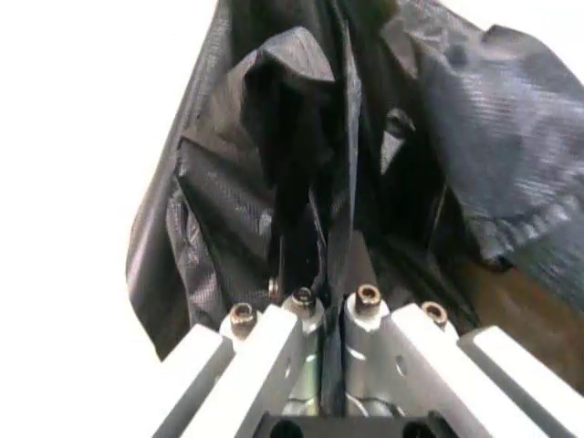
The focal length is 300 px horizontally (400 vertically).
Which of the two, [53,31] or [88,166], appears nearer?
[53,31]

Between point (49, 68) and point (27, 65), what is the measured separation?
10mm

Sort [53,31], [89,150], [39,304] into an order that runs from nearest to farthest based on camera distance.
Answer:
1. [53,31]
2. [89,150]
3. [39,304]

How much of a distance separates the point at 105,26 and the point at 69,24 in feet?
0.060

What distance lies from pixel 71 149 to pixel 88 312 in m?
0.106

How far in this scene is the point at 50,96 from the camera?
0.178 m

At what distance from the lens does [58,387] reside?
259 millimetres

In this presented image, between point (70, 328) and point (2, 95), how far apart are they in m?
0.141

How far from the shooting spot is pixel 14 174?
0.188 m

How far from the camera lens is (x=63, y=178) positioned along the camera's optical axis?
19.6 centimetres

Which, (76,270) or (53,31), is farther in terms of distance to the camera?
(76,270)

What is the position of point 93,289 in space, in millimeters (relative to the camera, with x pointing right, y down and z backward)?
(-159, 43, -232)

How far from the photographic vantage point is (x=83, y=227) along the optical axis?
212mm

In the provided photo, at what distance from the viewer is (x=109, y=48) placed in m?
0.176

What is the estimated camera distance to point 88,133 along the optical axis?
0.190m

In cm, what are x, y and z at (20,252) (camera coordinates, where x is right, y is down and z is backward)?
(-19.5, 1.8, -20.8)

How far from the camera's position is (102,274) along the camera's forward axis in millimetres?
229

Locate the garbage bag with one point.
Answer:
[302,172]
